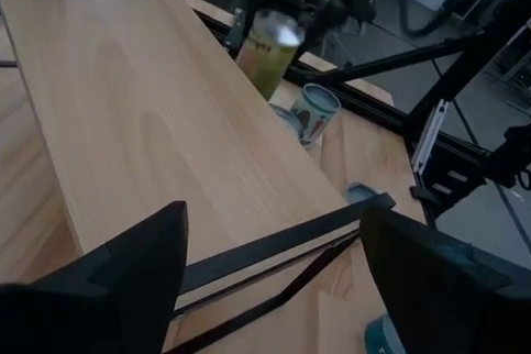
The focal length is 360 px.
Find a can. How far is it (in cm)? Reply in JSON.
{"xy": [275, 36], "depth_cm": 38.8}
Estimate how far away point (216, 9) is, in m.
0.819
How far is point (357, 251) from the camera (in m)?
0.465
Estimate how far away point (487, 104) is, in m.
4.016
